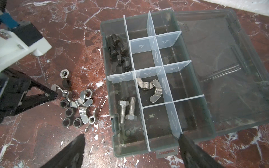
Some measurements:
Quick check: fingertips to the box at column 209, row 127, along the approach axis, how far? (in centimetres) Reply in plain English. The fingertips would come level with the box at column 209, row 127 after a forward move of 6.9 centimetres.
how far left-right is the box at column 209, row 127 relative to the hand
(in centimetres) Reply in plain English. The lateral move that lines the hand up with the box at column 209, row 127 is 16.0 centimetres to the right.
